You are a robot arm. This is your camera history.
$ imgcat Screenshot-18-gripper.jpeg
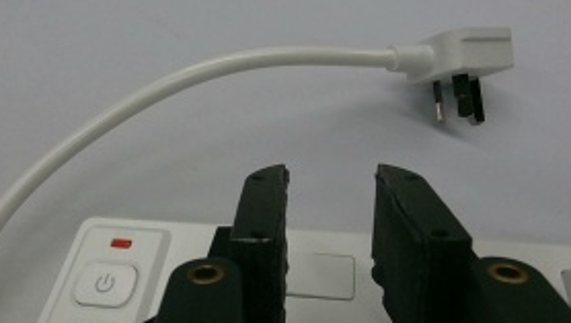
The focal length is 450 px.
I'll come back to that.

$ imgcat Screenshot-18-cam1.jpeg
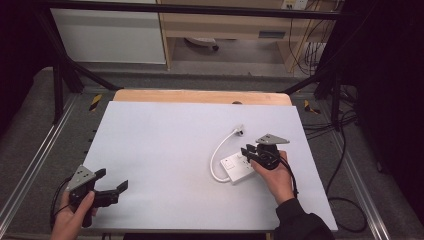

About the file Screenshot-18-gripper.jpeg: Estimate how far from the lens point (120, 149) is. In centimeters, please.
Roughly 20.1 cm from the viewpoint.
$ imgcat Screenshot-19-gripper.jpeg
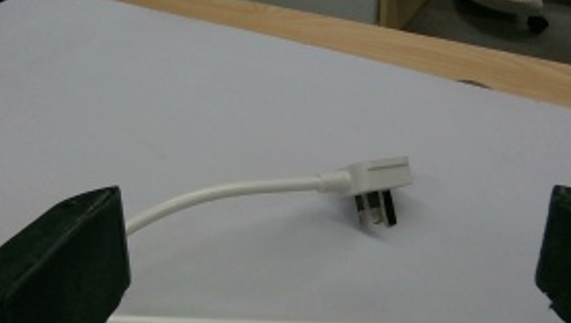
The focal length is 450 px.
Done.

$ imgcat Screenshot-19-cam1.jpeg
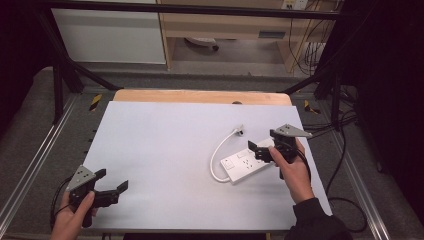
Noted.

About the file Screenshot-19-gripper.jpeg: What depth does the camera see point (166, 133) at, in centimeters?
Somewhere near 33.5 cm.
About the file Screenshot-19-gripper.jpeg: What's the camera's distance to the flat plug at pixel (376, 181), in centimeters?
Somewhere near 23.4 cm.
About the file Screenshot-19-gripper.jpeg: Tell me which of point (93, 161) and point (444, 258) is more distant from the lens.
Point (93, 161) is further.
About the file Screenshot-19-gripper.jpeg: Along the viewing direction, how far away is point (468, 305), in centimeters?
21.3 cm from the camera.
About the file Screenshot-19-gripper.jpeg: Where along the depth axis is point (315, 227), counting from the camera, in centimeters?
Roughly 25.7 cm from the viewpoint.
